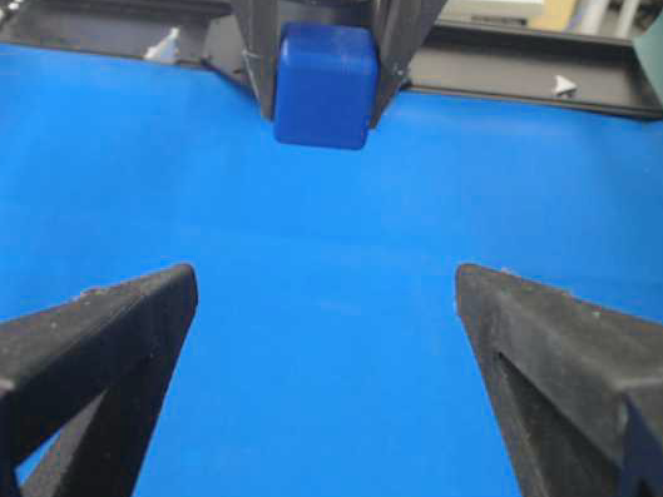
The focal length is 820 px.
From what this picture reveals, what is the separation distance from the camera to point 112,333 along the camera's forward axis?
0.117 metres

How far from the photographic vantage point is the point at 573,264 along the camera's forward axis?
61.8cm

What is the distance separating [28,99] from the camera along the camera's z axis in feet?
2.285

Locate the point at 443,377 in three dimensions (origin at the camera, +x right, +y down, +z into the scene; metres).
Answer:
(0.069, 0.080, 0.506)

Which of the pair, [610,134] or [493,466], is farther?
[610,134]

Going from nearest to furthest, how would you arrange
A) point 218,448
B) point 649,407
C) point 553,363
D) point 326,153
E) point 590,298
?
point 649,407
point 553,363
point 218,448
point 590,298
point 326,153

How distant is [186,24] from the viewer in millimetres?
858

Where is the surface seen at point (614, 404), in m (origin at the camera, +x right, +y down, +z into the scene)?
(0.034, 0.019, 0.097)

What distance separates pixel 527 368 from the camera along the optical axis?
12.9 cm

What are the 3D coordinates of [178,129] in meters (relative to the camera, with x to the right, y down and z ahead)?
(-0.129, -0.101, 0.690)

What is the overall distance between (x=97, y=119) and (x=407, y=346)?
34.0 centimetres

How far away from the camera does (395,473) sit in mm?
445

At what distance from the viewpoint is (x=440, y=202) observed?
25.99 inches

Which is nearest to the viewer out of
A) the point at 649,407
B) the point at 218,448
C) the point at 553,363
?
the point at 649,407

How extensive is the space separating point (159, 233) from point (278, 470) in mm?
215

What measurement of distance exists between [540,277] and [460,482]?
0.205 meters

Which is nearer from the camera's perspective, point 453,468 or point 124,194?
point 453,468

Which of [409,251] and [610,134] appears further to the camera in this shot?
[610,134]

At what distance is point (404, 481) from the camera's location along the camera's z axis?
1.449 ft

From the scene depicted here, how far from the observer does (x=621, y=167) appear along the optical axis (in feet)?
2.443

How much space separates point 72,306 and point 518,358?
2.78 inches

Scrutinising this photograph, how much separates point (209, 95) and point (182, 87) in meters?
0.029

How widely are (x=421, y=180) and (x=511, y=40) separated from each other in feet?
1.097
